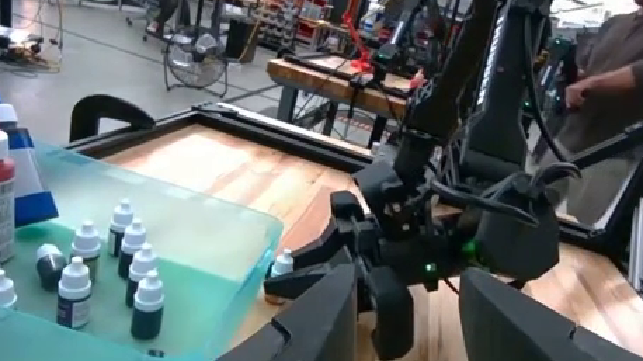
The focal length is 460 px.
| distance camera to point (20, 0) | 468cm. |
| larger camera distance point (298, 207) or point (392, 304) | Point (298, 207). |
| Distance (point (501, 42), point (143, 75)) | 432cm. |
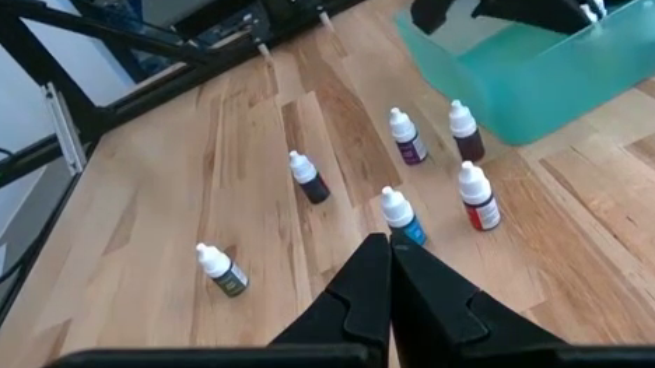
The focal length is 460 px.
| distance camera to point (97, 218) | 54cm. |
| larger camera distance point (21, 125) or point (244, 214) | Point (21, 125). |
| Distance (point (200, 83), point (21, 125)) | 256cm. |
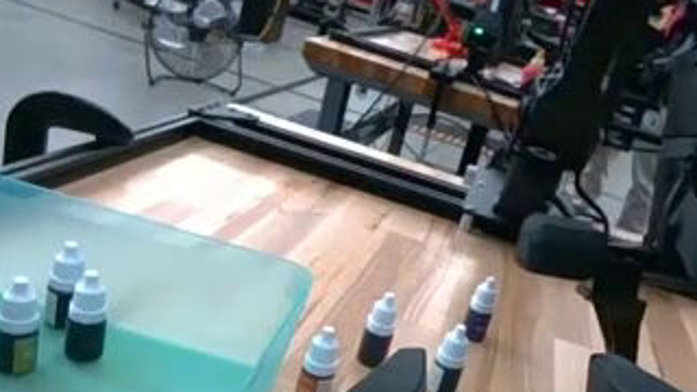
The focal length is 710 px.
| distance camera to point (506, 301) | 59cm. |
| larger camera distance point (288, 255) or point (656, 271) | Point (288, 255). |
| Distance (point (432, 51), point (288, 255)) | 169cm. |
